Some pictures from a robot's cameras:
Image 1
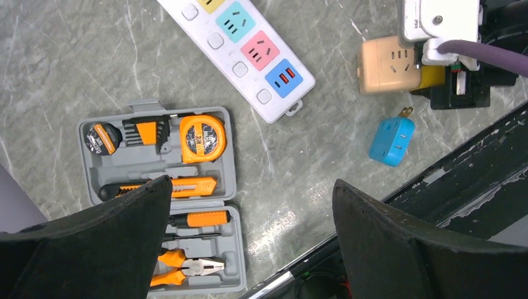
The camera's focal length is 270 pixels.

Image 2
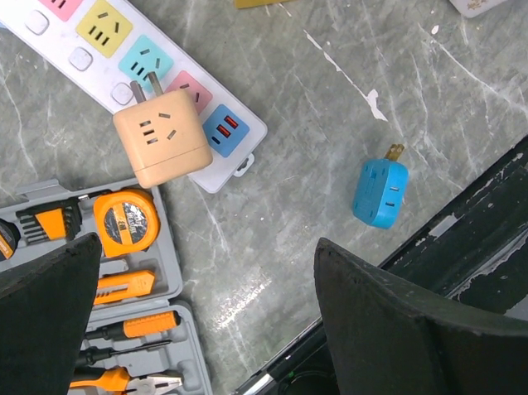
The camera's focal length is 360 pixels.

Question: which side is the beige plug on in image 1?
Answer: right

